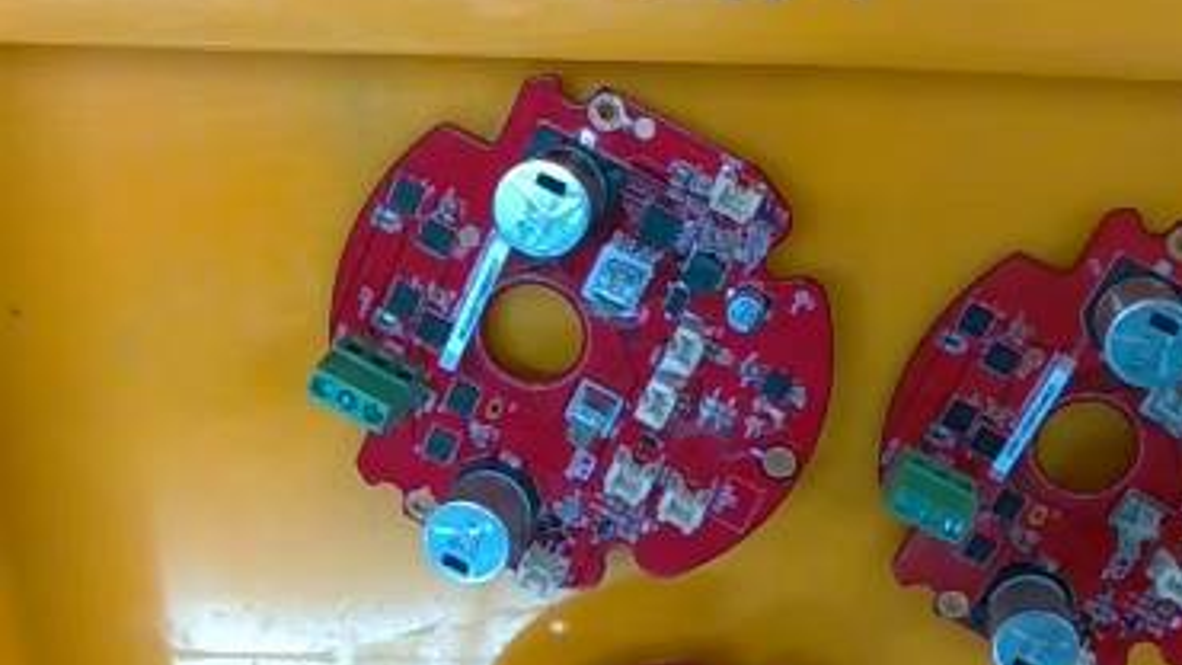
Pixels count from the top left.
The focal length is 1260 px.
Question: the round red circuit board at (688, 394) how wide
Answer: About 9.0cm

Question: Guess how far the round red circuit board at (688, 394) is from the lens.
Answer: About 22.6cm

